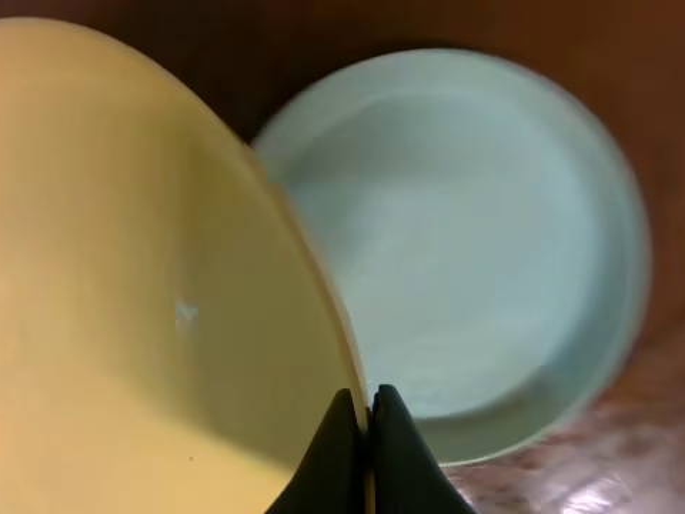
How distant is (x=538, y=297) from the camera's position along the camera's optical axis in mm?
214

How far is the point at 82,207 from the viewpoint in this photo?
0.135 meters

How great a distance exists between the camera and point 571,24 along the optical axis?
210mm

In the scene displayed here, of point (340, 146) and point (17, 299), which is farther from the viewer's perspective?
point (340, 146)

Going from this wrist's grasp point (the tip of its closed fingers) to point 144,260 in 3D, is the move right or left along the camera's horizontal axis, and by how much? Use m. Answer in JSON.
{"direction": "left", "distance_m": 0.058}

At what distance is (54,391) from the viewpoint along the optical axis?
0.482ft

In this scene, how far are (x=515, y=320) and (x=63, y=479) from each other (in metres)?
0.187

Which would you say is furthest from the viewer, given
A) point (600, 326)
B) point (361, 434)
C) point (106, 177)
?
point (600, 326)

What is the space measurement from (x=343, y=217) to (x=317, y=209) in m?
0.013

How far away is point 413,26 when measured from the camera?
0.223 metres

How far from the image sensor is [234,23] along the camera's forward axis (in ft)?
0.784

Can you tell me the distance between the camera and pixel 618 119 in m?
0.208

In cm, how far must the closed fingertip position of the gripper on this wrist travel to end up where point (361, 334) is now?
13.4

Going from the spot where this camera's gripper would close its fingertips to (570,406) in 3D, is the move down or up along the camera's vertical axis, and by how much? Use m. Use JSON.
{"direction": "down", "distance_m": 0.031}

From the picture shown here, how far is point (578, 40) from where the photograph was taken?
210mm

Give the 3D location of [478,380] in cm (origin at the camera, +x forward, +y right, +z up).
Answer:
(21.9, 6.5, -5.9)

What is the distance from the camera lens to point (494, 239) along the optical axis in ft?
0.711

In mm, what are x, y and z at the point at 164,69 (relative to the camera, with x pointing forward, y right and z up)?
(246, -94, 99)

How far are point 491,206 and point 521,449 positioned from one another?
0.385 ft

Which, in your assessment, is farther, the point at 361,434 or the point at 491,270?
the point at 491,270

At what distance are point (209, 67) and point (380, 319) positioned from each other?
0.515 feet

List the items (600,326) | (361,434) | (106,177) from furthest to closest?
(600,326) → (106,177) → (361,434)

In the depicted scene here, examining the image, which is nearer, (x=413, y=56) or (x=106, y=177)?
(x=106, y=177)

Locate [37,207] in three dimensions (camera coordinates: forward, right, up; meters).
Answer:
(0.139, -0.091, 0.015)

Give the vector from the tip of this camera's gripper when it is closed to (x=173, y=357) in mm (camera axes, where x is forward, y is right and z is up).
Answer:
(37, -50, 6)

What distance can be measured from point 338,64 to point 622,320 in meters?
0.177
